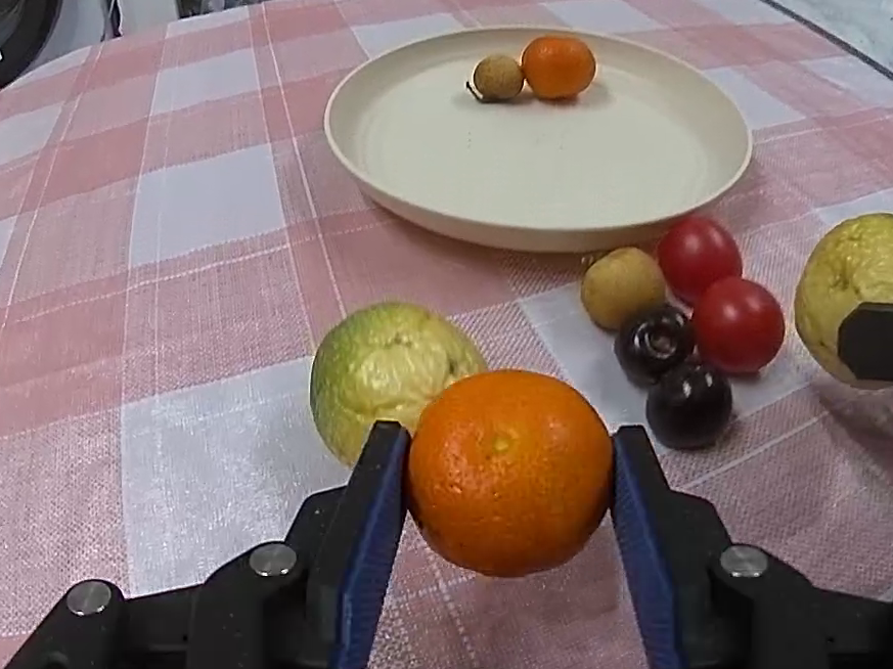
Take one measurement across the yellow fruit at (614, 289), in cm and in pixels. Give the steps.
Actual size ≈ 2.8 cm
Edge pixels: (584, 307), (658, 265)
Size in pixels = √((658 - 584)² + (307 - 265)²) = 85 px
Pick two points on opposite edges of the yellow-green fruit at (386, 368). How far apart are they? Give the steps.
Actual size ≈ 4.2 cm
Edge pixels: (317, 429), (442, 319)
Size in pixels = √((442 - 317)² + (429 - 319)²) = 167 px
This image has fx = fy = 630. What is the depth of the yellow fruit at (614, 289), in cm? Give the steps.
Distance from the camera = focal length × actual size / size in pixels = 630 × 2.8 / 85 = 20.8 cm
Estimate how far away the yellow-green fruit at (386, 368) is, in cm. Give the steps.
Distance from the camera = focal length × actual size / size in pixels = 630 × 4.2 / 167 = 15.8 cm
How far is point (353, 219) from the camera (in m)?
0.258
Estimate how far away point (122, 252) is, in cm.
23.9
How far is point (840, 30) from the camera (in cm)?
77.6
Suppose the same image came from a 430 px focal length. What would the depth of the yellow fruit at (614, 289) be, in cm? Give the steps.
Distance from the camera = focal length × actual size / size in pixels = 430 × 2.8 / 85 = 14.2 cm
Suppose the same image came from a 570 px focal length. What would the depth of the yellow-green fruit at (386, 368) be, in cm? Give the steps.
Distance from the camera = focal length × actual size / size in pixels = 570 × 4.2 / 167 = 14.3 cm
